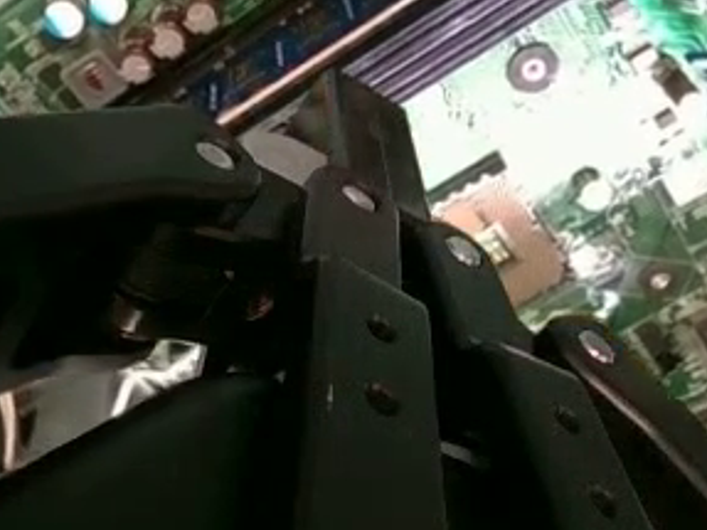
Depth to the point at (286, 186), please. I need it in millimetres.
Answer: 122 mm
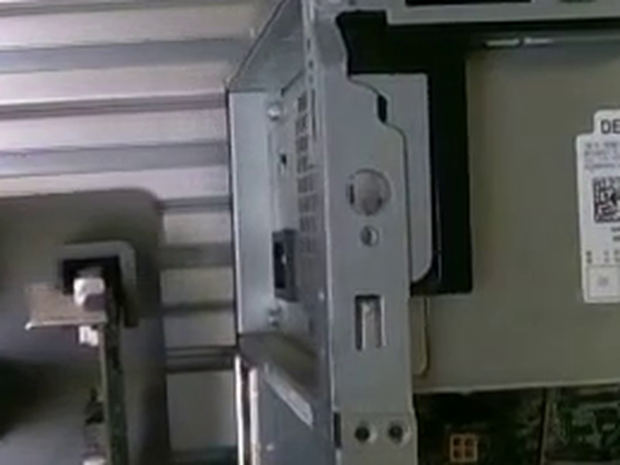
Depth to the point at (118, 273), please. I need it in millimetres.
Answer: 314 mm
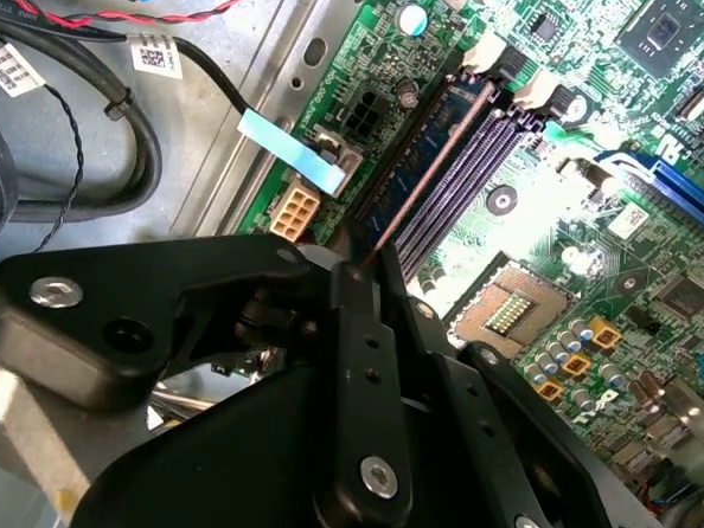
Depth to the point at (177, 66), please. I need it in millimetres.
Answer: 134 mm
